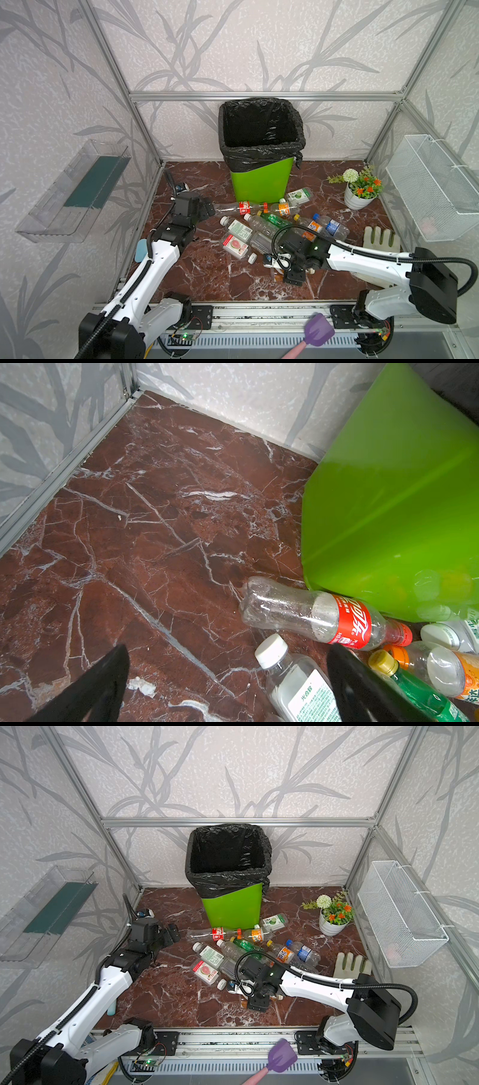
closer one (the point at (232, 536), the white-capped bottle at (293, 686)): the white-capped bottle at (293, 686)
depth of the red-labelled cola bottle at (315, 617): 26 centimeters
the point at (302, 457) depth (from camera): 47 centimeters
